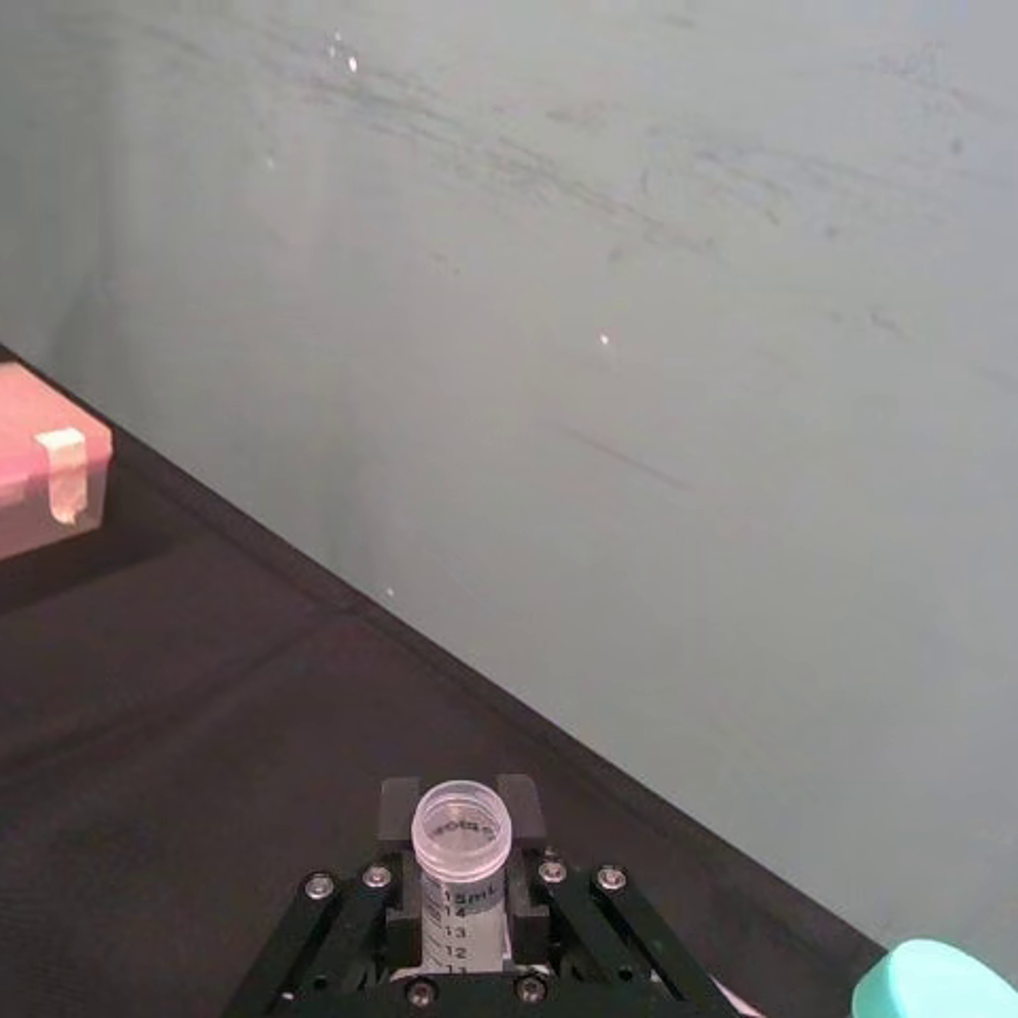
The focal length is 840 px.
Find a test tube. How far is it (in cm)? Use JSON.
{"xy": [459, 832], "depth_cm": 14.4}
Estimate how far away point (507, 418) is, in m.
0.761
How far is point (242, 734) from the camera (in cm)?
33.9
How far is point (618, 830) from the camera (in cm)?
34.6
